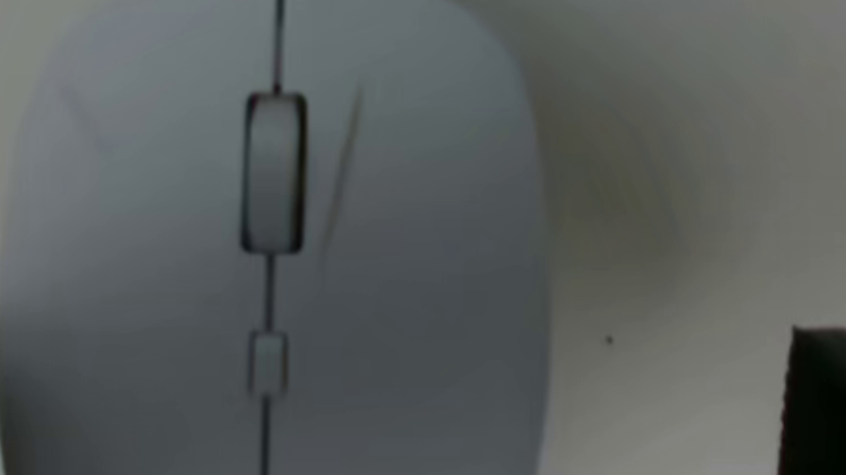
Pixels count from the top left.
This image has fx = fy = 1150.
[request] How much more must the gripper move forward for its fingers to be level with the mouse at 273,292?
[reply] Roughly 6 millimeters.
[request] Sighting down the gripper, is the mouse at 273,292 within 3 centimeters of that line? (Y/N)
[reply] Y.
